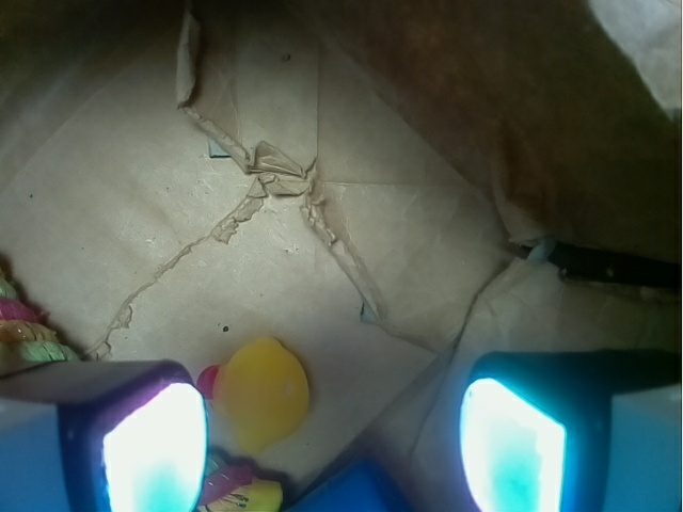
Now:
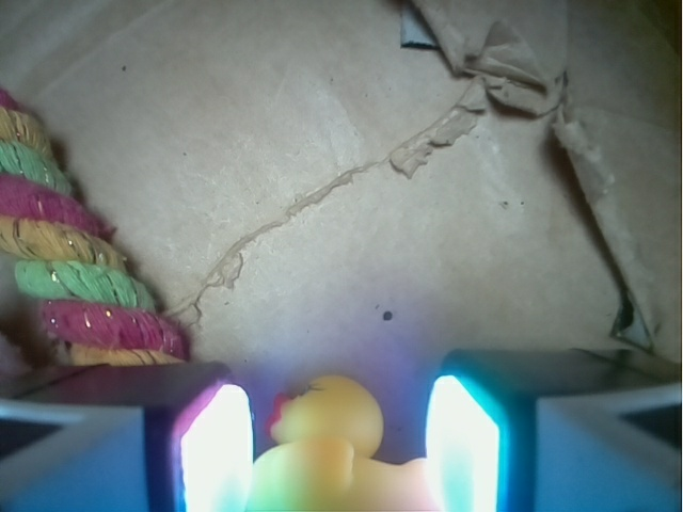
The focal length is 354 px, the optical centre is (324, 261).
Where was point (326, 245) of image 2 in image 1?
[181, 293]
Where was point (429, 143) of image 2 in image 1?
[234, 221]
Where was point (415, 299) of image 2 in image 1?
[240, 316]
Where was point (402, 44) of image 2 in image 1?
[211, 156]
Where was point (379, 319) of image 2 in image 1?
[221, 331]
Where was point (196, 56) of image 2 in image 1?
[77, 181]
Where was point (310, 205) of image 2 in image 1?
[167, 269]
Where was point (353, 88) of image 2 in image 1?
[183, 191]
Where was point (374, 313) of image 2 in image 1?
[217, 328]
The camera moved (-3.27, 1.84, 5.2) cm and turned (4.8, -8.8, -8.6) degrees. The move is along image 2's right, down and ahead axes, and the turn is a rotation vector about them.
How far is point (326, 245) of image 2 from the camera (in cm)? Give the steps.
In image 1: (181, 293)
Lens distortion: small
Corrected for the turn = (181, 293) rotated by (-4.8, 8.8, 8.6) degrees = (235, 304)
Parallax in x = 235 - 326 = -91 px
Pixels from centre = 235 - 324 = -89 px
Depth = (focal length · move right - pixels from centre · move ahead) / parallax = (354 · (-3.27) - (-89) · 5.2) / (-91) = (-1157.58 - (-462.8)) / (-91) = -694.78 / (-91) = 7.6 cm
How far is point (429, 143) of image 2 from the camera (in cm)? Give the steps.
In image 1: (234, 221)
Lens distortion: small
Corrected for the turn = (234, 221) rotated by (-4.8, 8.8, 8.6) degrees = (295, 243)
Parallax in x = 295 - 429 = -134 px
Pixels from centre = 295 - 324 = -29 px
Depth = (focal length · move right - pixels from centre · move ahead) / parallax = (354 · (-3.27) - (-29) · 5.2) / (-134) = (-1157.58 - (-150.8)) / (-134) = -1006.78 / (-134) = 7.5 cm
